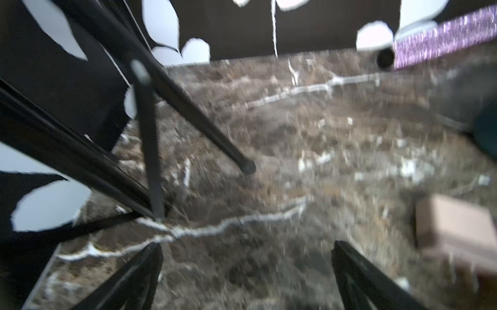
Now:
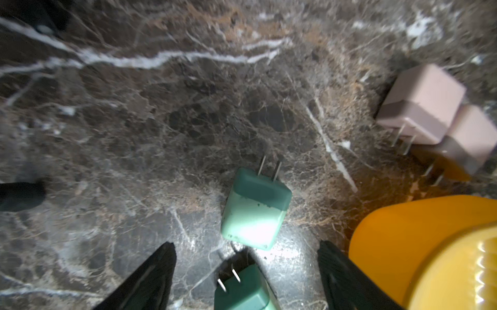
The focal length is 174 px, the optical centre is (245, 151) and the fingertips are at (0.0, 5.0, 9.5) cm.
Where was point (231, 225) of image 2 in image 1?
out of view
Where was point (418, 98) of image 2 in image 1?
[444, 226]
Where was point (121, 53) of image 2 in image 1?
[197, 225]
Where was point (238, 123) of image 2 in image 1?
[287, 271]
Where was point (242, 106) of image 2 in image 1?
[287, 253]
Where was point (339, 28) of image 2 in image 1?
[345, 180]
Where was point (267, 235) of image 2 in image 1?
out of view
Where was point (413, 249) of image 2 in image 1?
out of view
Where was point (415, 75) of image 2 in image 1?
[430, 205]
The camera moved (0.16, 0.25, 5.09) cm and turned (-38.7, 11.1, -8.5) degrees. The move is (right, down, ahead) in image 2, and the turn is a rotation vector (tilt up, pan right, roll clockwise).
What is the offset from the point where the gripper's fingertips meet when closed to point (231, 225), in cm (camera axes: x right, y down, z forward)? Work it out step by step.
Match in image 1: out of view, so can't triangulate
Depth by eye ≈ 11.9 cm
Right of the camera ≈ -0.9 cm
Down from the camera ≈ 4.7 cm
From the fingertips = (right, down, depth) - fingertips = (-0.9, 4.7, 11.9) - (0.0, 5.0, 9.5) = (-0.9, -0.3, 2.4) cm
Between the fingers? no
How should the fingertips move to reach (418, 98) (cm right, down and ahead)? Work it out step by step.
Match in image 1: (444, 226)
Lens distortion: small
Corrected for the turn = (444, 226) rotated by (38.7, -11.1, 8.5) degrees = (367, 122)
Disparity in x = 367 - 418 = -51 px
Pixels from centre = 367 - 245 = 122 px
Depth = (focal length * move right - pixels from centre * move ahead) / disparity = (174 * 0.16 - 122 * 5.09) / (-51) = (27.84 - 620.98) / (-51) = -593.14 / (-51) = 11.6 cm
Right of the camera ≈ 11.6 cm
Down from the camera ≈ -3.3 cm
From the fingertips = (right, down, depth) - fingertips = (11.6, -3.3, 11.6) - (0.0, 5.0, 9.5) = (11.6, -8.3, 2.1) cm
Between the fingers? no
